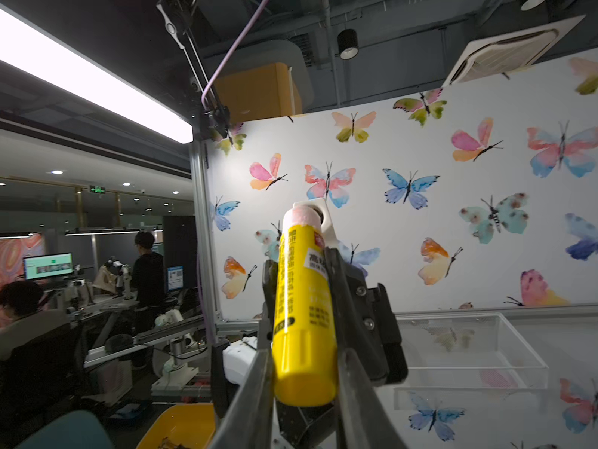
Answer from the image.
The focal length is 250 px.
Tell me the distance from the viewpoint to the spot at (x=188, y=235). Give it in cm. About 83.2 centimetres.
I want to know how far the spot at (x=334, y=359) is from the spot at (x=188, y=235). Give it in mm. About 835 millimetres.
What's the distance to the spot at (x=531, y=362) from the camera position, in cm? Close to 46.0 centimetres.
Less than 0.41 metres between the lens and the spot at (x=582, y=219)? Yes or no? no
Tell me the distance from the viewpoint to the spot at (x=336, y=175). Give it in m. The depth is 0.709 metres.
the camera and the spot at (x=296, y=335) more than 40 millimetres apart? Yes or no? yes
